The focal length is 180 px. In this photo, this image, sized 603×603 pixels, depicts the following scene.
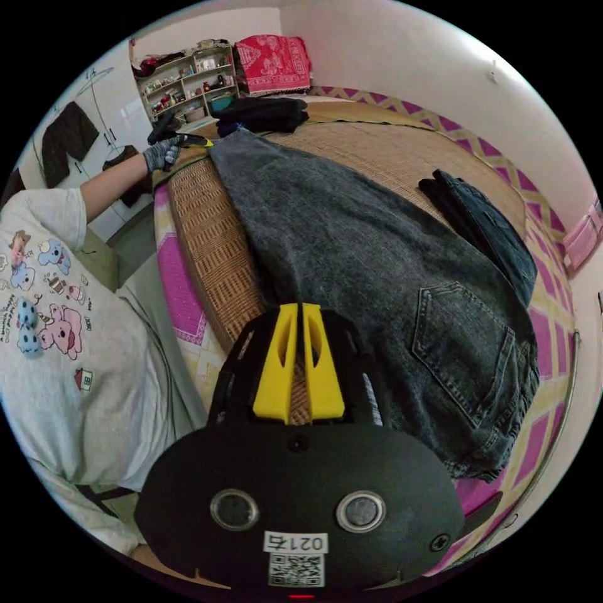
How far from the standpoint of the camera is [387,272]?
0.21m

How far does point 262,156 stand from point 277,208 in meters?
0.25

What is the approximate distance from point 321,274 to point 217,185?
1.100 ft

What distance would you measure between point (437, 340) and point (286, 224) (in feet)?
0.82

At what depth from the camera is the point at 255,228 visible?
0.24 meters

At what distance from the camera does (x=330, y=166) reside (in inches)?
12.34

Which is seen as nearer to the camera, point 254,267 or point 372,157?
point 254,267

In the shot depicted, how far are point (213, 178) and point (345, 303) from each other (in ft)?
1.41

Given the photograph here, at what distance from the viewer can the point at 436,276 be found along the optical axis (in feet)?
0.66

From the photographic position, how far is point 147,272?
38.9 centimetres

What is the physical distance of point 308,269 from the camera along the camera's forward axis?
211 mm

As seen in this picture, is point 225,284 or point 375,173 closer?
point 225,284

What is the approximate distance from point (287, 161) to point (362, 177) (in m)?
0.18

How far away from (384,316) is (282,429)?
166 mm

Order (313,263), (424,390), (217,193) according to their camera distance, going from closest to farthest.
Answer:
(424,390) → (313,263) → (217,193)

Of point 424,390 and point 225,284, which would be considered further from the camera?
point 225,284

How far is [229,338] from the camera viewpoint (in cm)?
19.0

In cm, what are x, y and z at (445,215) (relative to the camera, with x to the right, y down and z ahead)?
(28.2, -17.9, 26.0)

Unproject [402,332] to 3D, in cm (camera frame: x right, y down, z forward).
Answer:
(10.6, 2.9, 17.4)

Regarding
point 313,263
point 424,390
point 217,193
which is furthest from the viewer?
point 217,193

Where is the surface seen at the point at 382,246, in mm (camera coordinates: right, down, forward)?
(108, -82, 226)

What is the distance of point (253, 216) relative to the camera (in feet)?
0.85

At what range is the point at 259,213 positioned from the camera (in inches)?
10.31
